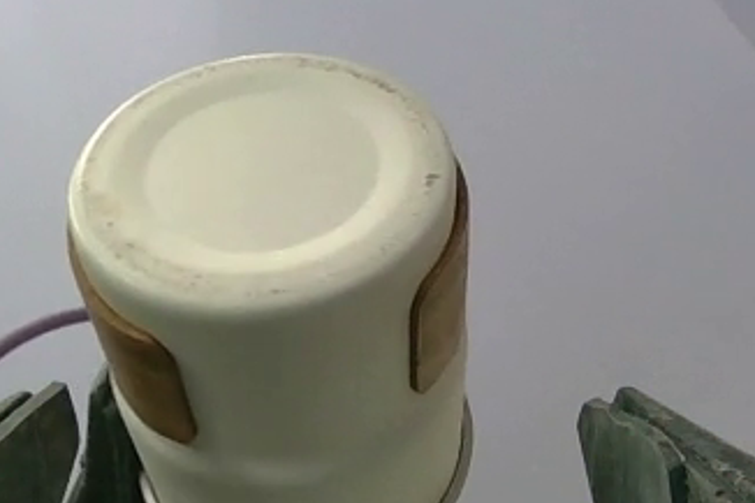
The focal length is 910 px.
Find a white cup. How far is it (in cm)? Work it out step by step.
Pixel: (272, 205)
Edges: (96, 325), (465, 321)
Size in the image = √((465 − 96)² + (325 − 321)²) = 369 px
Real size ≈ 6.2 cm
Depth = focal length × real size / size in the image = 910 × 6.2 / 369 = 15.3 cm
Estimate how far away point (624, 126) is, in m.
0.82
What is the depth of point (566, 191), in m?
0.81
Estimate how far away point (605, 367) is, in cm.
81.5
